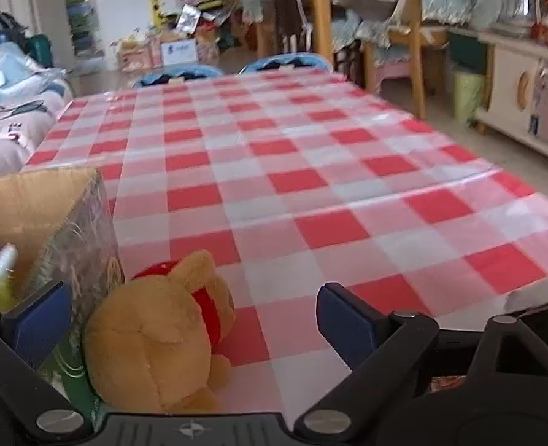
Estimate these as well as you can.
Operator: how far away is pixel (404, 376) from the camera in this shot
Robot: 79 mm.
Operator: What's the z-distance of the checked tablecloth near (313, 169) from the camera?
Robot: 457 mm.
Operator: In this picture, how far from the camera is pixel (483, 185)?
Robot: 400 mm.
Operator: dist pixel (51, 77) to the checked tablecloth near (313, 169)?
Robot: 1345 mm.
